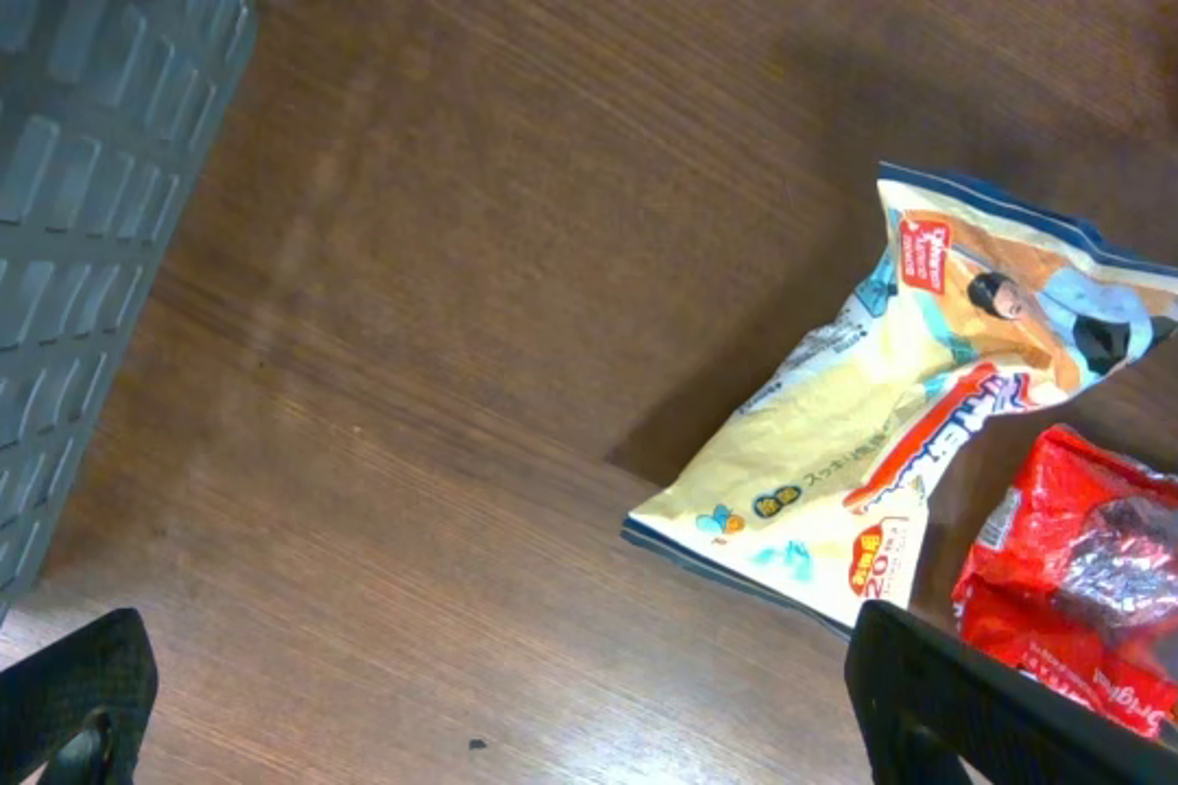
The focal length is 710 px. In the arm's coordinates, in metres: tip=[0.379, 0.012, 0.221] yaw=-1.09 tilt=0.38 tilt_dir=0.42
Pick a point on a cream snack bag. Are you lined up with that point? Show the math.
Cream snack bag: pixel (1000, 312)
Spot straight below the gripper: (491, 427)
Offset right in the image ≈ 0.171 m
Offset up in the image ≈ 0.051 m
Image right, in the arm's axes = (cos(yaw), sin(yaw)) = (cos(-1.09), sin(-1.09)) = (0.462, -0.887)
Image up, in the arm's axes = (-sin(yaw), cos(yaw)) = (0.887, 0.462)
Move = offset right * image right + offset up * image up = 0.171 * (0.462, -0.887) + 0.051 * (0.887, 0.462) = (0.124, -0.128) m
Goal = tip + move = (0.379, 0.012) + (0.124, -0.128) = (0.503, -0.116) m
Length of the move = sqrt(0.124^2 + (-0.128)^2) = 0.178 m
Lined up (within 0.02 m)? 0.178 >= 0.02, so no
